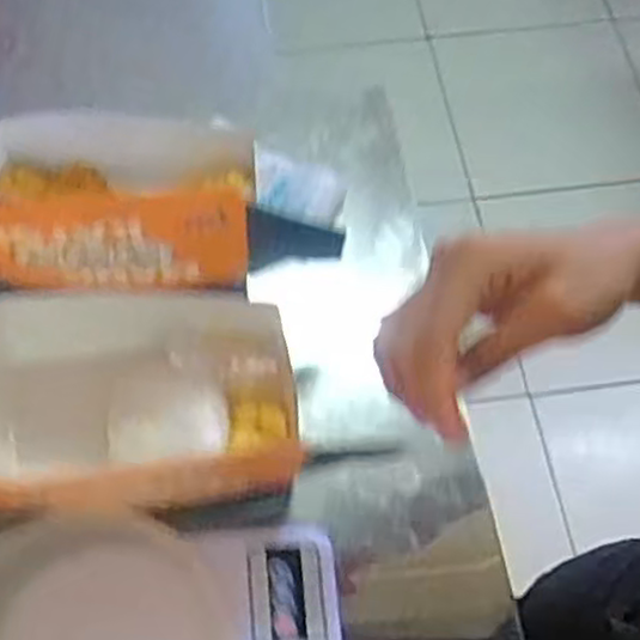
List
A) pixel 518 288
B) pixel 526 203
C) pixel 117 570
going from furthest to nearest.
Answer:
1. pixel 526 203
2. pixel 117 570
3. pixel 518 288

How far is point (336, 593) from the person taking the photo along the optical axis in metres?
0.521

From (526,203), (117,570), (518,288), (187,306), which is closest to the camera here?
(518,288)

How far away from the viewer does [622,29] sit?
1.967 meters

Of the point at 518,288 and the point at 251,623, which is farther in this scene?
the point at 251,623

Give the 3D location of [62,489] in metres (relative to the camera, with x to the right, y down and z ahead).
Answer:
(-0.154, 0.102, 0.509)

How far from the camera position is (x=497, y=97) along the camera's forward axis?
6.421 ft

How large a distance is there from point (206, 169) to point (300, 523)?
267 mm

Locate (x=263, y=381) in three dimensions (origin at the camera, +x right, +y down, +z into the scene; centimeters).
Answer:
(-3.7, 3.9, 55.9)

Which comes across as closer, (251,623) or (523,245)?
(523,245)

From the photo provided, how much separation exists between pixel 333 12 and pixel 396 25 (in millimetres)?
145

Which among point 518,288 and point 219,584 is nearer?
point 518,288

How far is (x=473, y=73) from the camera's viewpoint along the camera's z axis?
1.921m

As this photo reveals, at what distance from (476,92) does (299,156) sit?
1376mm

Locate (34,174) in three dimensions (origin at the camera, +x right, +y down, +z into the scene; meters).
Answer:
(-0.204, -0.104, 0.611)

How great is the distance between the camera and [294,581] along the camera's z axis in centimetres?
51.7

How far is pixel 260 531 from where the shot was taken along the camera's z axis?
52.4 cm

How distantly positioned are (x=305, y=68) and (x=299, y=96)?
0.171 ft

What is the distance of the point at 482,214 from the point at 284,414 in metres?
1.186

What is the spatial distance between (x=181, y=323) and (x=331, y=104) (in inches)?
49.65

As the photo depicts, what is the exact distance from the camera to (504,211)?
1.689 metres

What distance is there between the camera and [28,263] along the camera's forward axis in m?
0.489

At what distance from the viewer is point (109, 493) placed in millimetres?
514
